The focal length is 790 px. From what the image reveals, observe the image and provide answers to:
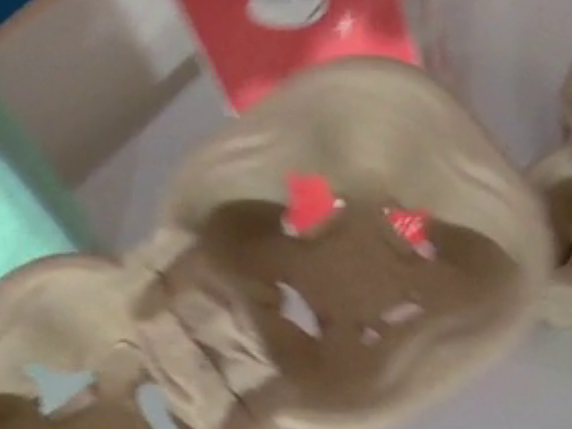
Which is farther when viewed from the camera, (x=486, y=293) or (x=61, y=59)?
(x=61, y=59)

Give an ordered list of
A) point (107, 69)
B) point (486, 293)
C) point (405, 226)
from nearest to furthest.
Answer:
point (486, 293)
point (405, 226)
point (107, 69)

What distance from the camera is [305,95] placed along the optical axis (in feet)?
0.819

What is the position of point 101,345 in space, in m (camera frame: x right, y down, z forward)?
(-0.062, 0.044, 0.261)

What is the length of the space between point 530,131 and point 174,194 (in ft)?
1.262

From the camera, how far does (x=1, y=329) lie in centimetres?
24.3

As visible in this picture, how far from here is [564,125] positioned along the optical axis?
459 mm

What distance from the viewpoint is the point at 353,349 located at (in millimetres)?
245

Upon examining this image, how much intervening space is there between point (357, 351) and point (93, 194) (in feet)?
1.676

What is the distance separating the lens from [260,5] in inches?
16.05

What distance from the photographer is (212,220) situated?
255 millimetres

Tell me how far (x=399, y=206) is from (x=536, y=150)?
1.050 feet

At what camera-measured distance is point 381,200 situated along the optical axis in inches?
10.57

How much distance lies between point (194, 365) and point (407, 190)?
0.293 feet

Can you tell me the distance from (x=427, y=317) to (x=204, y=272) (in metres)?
0.068

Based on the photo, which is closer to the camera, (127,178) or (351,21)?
(351,21)

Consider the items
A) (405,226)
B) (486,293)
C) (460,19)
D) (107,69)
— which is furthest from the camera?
(107,69)

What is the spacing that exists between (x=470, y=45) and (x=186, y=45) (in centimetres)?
32.3

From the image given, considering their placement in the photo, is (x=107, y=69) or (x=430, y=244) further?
(x=107, y=69)

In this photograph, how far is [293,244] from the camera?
10.67 inches

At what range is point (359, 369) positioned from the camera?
23.3 centimetres

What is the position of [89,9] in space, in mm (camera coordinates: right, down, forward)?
(-186, -193, 767)

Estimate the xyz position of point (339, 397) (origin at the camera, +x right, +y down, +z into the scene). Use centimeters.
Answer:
(1.5, 5.2, 22.2)
